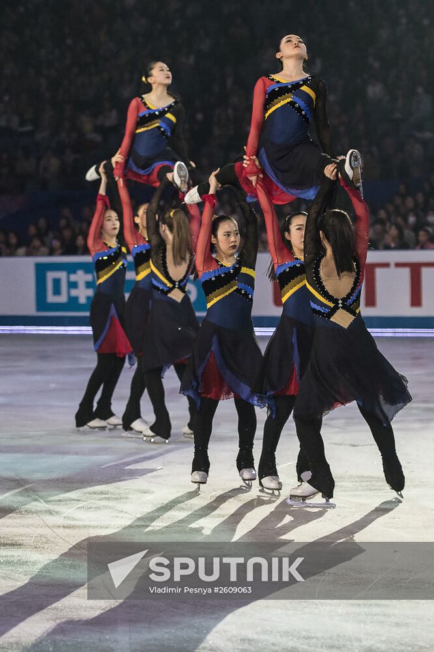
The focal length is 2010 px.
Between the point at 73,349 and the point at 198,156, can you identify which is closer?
the point at 73,349

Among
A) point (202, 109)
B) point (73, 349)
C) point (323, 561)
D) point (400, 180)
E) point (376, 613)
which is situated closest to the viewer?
point (376, 613)

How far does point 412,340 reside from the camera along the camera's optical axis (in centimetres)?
2317

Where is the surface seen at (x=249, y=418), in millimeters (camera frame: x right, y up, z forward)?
(164, -460, 10031)

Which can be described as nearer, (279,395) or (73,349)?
(279,395)

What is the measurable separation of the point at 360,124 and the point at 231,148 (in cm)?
229

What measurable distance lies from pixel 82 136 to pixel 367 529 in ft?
85.9

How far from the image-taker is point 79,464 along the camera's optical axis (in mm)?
11148

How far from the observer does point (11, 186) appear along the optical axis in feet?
110

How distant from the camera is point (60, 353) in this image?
2223cm

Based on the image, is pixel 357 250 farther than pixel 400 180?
No

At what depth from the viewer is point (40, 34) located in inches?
1431

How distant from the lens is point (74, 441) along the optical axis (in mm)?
12617

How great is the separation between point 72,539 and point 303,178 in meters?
2.66

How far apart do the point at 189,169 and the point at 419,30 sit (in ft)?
65.5

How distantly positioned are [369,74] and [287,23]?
8.52 ft

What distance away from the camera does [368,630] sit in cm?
602

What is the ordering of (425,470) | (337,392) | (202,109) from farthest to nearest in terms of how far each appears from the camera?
(202,109) > (425,470) > (337,392)

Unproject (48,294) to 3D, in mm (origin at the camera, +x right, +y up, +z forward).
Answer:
(-2356, 442, 28141)

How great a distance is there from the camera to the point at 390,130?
30391 mm

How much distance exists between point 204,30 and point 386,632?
29373 mm

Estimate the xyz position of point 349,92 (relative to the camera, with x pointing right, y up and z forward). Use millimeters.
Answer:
(2091, 3683, 31719)

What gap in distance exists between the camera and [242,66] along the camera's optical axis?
33.9m
